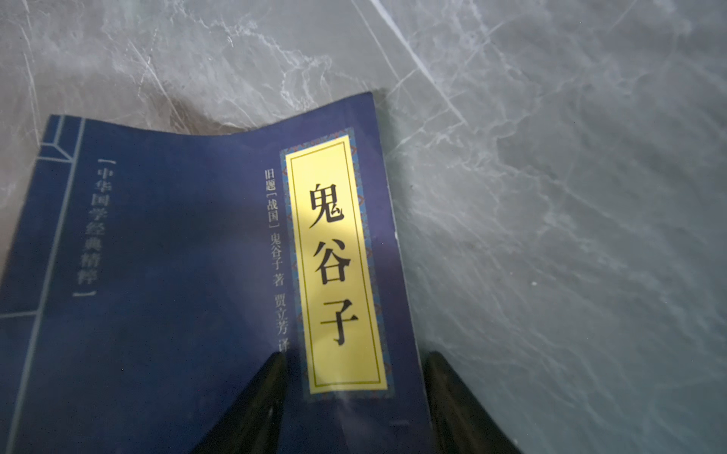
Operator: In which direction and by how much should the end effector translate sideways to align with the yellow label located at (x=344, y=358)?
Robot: left by 0.1 inches
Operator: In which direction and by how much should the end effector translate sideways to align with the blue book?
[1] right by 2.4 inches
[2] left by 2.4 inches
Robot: [2] left by 2.4 inches
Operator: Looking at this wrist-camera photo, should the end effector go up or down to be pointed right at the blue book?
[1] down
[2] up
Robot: [2] up
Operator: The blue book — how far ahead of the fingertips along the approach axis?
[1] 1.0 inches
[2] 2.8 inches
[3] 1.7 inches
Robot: [1] 1.0 inches
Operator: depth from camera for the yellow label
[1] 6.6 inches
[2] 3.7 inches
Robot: [2] 3.7 inches
